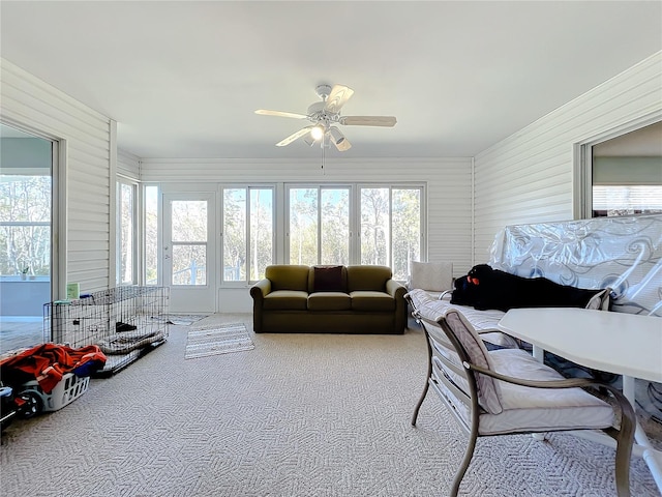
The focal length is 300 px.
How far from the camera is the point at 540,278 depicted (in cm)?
293

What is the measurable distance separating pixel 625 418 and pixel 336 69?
2.74m

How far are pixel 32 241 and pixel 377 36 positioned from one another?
4.39 metres

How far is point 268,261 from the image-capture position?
5238mm

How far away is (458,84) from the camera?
269 cm

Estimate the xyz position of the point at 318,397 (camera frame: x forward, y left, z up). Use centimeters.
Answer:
(232, 10, -115)

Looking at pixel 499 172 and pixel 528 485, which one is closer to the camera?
pixel 528 485

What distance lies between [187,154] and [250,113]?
86.3 inches

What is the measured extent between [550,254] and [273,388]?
2.94 m

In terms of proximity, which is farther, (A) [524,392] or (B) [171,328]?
(B) [171,328]

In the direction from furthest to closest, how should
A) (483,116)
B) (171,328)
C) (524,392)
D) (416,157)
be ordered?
(416,157) → (171,328) → (483,116) → (524,392)

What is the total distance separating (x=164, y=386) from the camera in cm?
248

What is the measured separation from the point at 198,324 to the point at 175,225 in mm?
1879

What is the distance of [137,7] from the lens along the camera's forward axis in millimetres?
1828

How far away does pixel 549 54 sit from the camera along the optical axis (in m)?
2.24

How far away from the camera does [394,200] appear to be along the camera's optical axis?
5215 mm

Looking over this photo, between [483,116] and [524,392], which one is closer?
[524,392]

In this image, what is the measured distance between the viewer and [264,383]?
2539 millimetres

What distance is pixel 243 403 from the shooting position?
87.7 inches

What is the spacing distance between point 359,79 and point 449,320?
2.24m

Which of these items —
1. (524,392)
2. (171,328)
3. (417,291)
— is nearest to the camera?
(524,392)

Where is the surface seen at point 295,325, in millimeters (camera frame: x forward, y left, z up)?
(3977, 472, -1019)

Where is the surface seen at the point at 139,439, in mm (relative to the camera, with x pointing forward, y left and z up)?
(1817, 1160, -1153)
